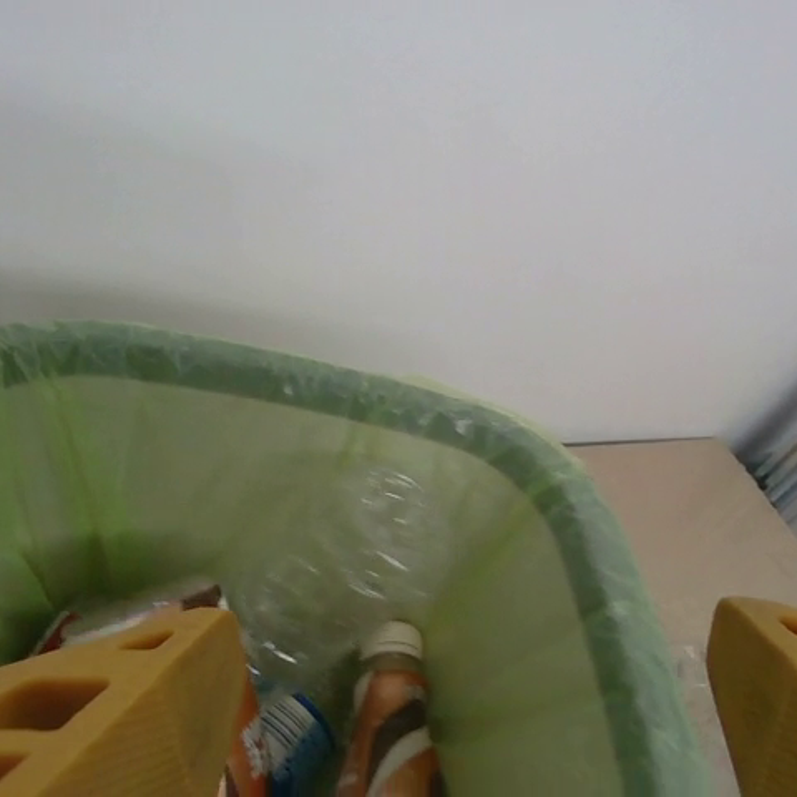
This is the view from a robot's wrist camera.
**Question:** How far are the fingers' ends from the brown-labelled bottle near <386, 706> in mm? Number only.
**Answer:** 232

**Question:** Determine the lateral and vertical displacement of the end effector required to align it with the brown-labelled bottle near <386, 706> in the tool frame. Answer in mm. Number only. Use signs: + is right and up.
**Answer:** [-38, -186]

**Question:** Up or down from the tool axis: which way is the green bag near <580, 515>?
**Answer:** down

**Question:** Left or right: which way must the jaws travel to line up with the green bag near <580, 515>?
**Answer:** right

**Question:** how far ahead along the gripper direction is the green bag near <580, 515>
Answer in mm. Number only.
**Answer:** 140

